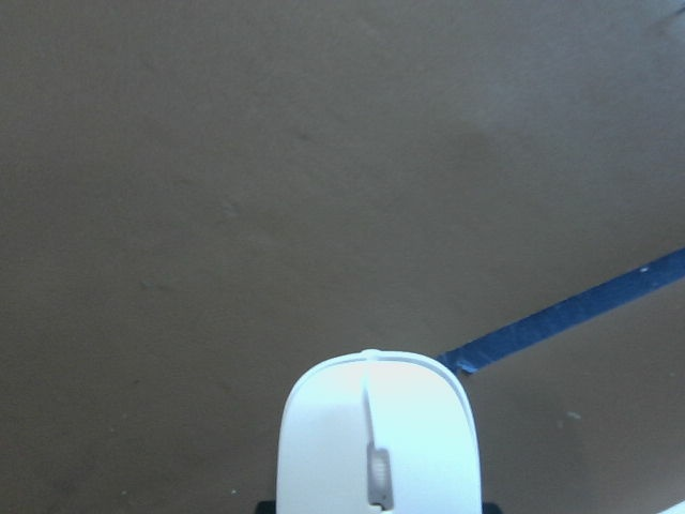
[request] Any idea how far the point at column 644, row 210 is from the mouse at pixel column 378, row 439? Answer in cm.
[reply] 12.0 cm
[request] In this picture, how far from the camera is the point at column 329, row 399? Answer in cm.
[reply] 15.7 cm
[request] Please determine how far apart the point at column 502, row 233 and the point at column 274, row 70 are. Answer in cm.
[reply] 9.4 cm
